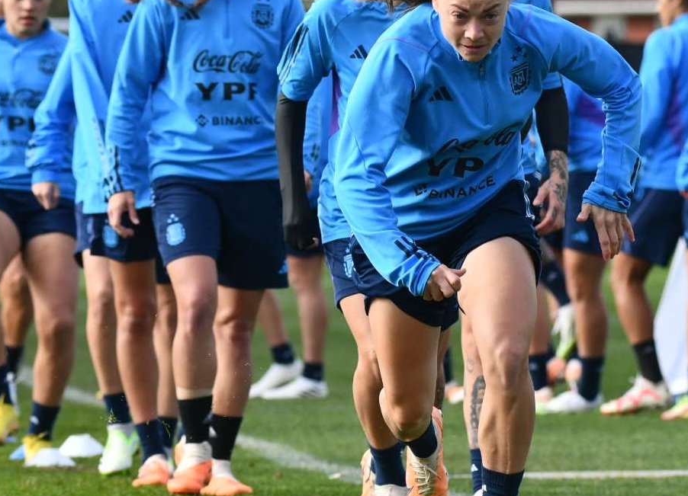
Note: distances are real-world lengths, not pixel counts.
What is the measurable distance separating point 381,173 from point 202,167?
3.38m

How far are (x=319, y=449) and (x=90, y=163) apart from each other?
295cm

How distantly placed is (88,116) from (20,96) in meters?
2.90

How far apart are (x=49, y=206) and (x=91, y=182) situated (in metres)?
1.08

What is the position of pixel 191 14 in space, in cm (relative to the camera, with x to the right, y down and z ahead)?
(-56, -85, 1333)

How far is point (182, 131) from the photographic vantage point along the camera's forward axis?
13.3 meters

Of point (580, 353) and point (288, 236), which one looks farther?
point (580, 353)

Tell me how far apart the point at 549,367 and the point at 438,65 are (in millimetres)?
12248

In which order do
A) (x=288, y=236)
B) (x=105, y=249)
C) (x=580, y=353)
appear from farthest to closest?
(x=580, y=353)
(x=105, y=249)
(x=288, y=236)

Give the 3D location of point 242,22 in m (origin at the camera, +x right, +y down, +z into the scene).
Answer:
(-0.38, -0.83, 13.44)

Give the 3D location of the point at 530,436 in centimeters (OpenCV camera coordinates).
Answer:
(52, 53, 1025)

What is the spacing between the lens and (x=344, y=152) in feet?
33.7

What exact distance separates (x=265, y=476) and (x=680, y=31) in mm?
5934

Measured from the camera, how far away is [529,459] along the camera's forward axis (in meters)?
15.8

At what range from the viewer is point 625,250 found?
20054mm

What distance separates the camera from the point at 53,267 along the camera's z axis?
16091 millimetres

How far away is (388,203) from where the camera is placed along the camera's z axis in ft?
32.5

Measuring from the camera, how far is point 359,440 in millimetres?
17309

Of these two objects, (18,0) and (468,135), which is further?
(18,0)

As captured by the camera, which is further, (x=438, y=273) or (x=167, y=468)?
(x=167, y=468)

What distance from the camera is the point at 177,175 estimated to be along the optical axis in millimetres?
13308

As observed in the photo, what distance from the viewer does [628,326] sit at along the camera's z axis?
20230 mm

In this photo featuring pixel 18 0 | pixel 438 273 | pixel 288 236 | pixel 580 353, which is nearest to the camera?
pixel 438 273
